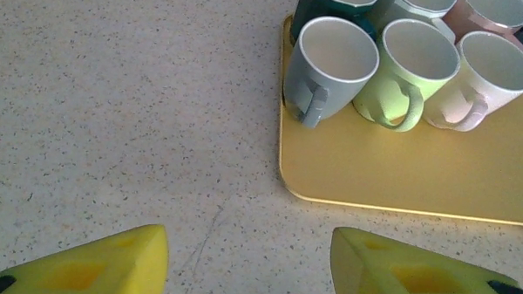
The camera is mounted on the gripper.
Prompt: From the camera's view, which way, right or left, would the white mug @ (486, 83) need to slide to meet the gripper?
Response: left

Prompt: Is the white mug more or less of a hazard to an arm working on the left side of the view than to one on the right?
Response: less

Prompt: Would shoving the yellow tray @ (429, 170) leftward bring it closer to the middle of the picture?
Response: yes

